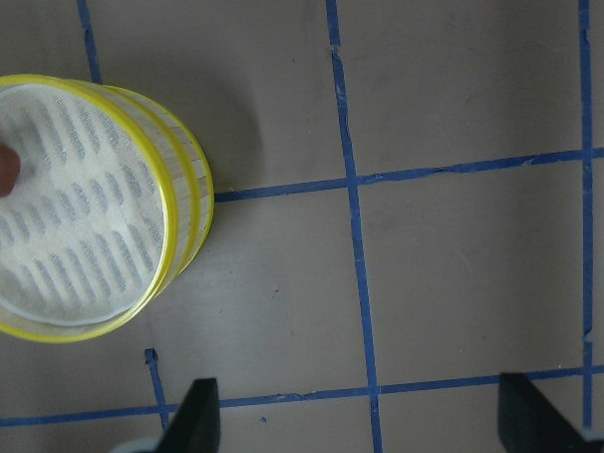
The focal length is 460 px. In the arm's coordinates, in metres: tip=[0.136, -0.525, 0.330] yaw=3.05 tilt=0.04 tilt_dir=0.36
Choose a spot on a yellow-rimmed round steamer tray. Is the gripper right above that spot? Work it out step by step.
Yellow-rimmed round steamer tray: pixel (107, 212)
Spot straight below the gripper: (344, 233)
Gap right in the image ≈ -0.207 m
Gap up in the image ≈ 0.036 m
Image right, in the arm's axes = (cos(yaw), sin(yaw)) = (cos(3.05), sin(3.05)) = (-0.996, 0.091)
Image up, in the arm's axes = (-sin(yaw), cos(yaw)) = (-0.091, -0.996)
Move = gap right * image right + gap up * image up = -0.207 * (-0.996, 0.091) + 0.036 * (-0.091, -0.996) = (0.203, -0.055) m
Goal = tip + move = (0.136, -0.525) + (0.203, -0.055) = (0.339, -0.580) m
Distance to move = sqrt(0.203^2 + (-0.055)^2) = 0.210 m
Lined up (within 0.02 m)? 0.210 >= 0.02, so no
